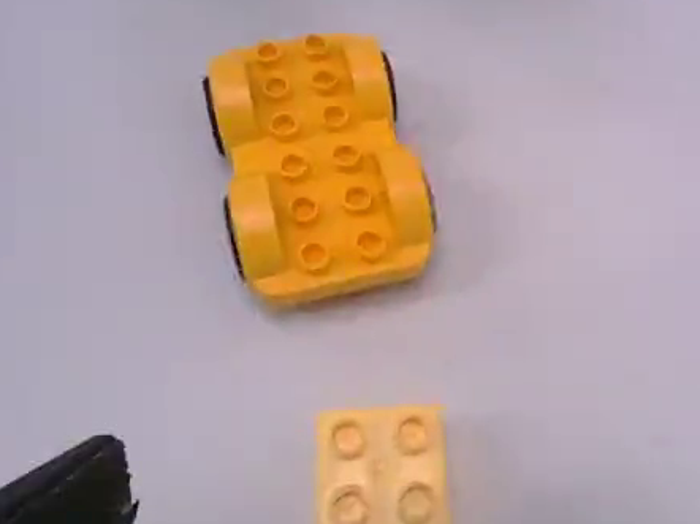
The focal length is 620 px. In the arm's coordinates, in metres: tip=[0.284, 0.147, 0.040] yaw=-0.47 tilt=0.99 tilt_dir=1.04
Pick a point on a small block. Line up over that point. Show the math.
Small block: at (387, 502)
Where the gripper would land: (407, 513)
Error right in the picture ≈ -0.005 m
Error up in the picture ≈ 0.003 m
Picture right, in the arm's axes = (cos(yaw), sin(yaw)) = (cos(-0.47), sin(-0.47)) = (0.892, -0.453)
Picture up, in the arm's axes = (-sin(yaw), cos(yaw)) = (0.453, 0.892)
Move = error right × picture right + error up × picture up = -0.005 × (0.892, -0.453) + 0.003 × (0.453, 0.892) = (-0.003, 0.005) m
Target = tip + move = (0.284, 0.147) + (-0.003, 0.005) = (0.281, 0.152) m
Distance to move = √((-0.003)² + 0.005²) = 0.006 m
Lined up already (within 0.02 m)? 0.006 < 0.02, so yes
